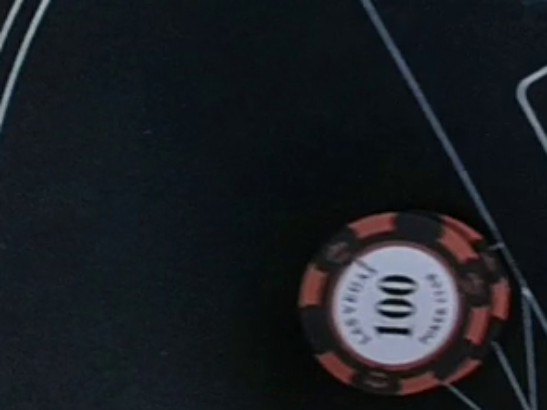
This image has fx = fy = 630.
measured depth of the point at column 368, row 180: 5.4 in
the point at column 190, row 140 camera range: 5.5 in
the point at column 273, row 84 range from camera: 5.4 in
